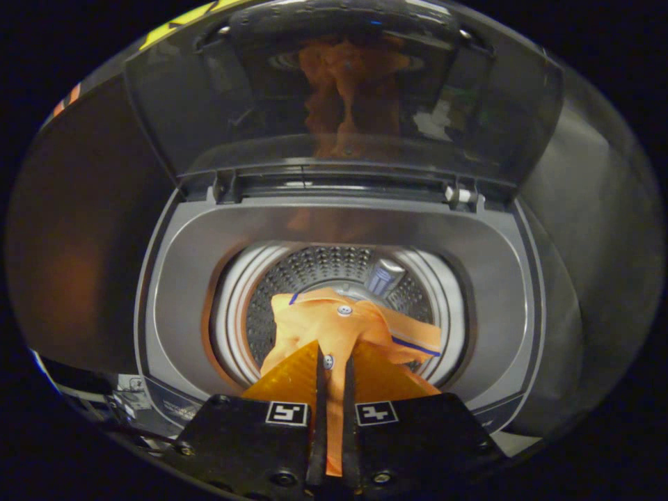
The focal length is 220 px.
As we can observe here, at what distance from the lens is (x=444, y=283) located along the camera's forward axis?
21.2 cm

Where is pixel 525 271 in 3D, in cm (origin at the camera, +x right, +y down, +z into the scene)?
(16.5, 2.0, 13.9)

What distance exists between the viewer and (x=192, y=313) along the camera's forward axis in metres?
0.185

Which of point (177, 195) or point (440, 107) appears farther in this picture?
point (177, 195)

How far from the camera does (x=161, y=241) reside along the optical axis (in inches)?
6.83

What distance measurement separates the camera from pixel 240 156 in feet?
0.545

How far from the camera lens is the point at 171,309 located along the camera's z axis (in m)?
0.165

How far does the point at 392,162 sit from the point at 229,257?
0.651ft

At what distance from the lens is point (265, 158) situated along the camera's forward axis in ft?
0.555

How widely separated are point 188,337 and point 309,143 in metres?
0.227

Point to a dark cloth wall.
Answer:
[81, 209]

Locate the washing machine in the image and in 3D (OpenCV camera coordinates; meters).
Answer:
(193, 291), at (-0.146, 0.048, 0.195)

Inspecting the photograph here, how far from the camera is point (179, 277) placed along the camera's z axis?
0.184m

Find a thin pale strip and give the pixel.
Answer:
(41, 365)

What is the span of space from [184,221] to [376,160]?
18.7 cm

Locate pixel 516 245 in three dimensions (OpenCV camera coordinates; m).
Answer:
(0.161, -0.005, 0.149)

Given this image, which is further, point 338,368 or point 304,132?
point 304,132

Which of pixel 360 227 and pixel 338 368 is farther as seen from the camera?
pixel 360 227

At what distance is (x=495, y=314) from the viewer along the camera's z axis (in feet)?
0.512

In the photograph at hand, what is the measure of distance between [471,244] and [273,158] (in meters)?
0.199
